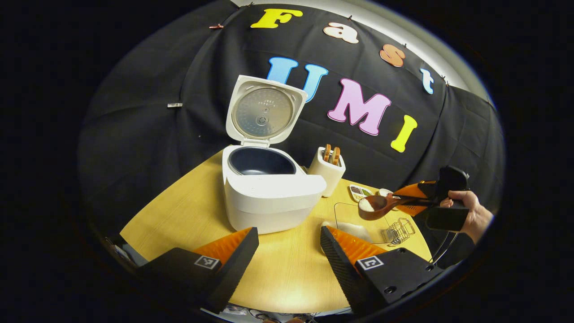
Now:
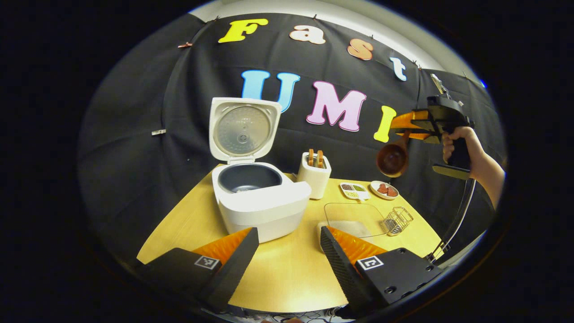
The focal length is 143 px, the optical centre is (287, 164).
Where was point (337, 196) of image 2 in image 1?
[344, 197]
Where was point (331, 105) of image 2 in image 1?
[355, 105]
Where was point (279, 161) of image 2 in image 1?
[292, 151]
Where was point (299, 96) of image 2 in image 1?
[324, 90]
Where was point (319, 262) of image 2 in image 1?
[316, 262]
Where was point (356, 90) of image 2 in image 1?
[382, 95]
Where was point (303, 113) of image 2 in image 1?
[325, 107]
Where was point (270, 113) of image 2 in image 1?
[295, 100]
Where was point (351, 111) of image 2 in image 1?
[373, 114]
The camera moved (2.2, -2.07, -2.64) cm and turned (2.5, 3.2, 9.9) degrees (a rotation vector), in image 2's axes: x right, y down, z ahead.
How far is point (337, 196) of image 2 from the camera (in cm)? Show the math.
Same point in image 1: (344, 197)
Lens distortion: too large to triangulate
Depth by eye ≈ 67.1 cm
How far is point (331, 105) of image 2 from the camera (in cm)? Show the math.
Same point in image 1: (355, 105)
Lens distortion: too large to triangulate
Depth by eye ≈ 74.8 cm
